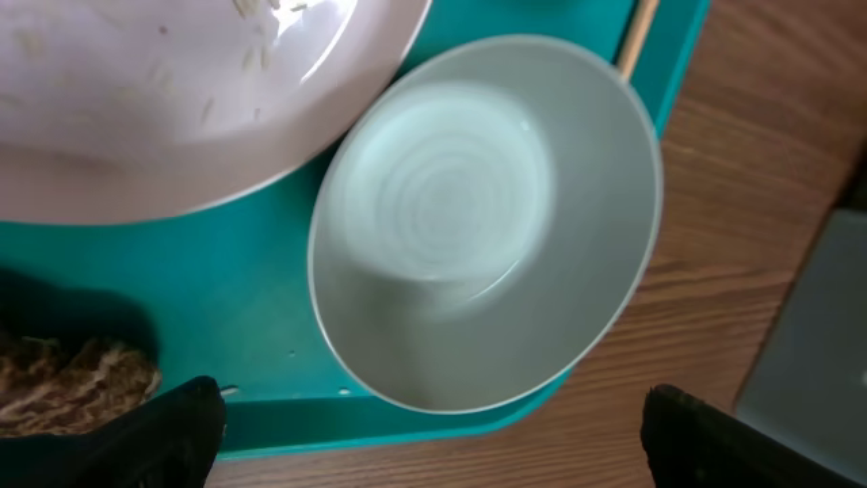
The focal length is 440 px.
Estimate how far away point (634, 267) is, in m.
0.160
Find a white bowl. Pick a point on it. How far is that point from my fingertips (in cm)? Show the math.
Where the fingertips would meet: pixel (430, 401), depth ≈ 9.5 cm
White bowl: pixel (489, 216), depth ≈ 17.9 cm
Forward = object depth − fingertip depth = 17.9 − 9.5 = 8.4 cm
Right of the fingertips ≈ 2.3 cm
Down from the fingertips ≈ -4.6 cm
Total distance = √(forward² + right² + down²) = √(8.4² + 2.3² + (-4.6)²) = 9.8 cm
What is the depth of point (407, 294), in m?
0.176
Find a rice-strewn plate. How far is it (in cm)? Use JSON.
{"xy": [161, 122], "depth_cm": 12.7}
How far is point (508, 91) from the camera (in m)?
0.148
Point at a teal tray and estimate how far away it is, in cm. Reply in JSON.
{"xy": [271, 338], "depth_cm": 16.9}
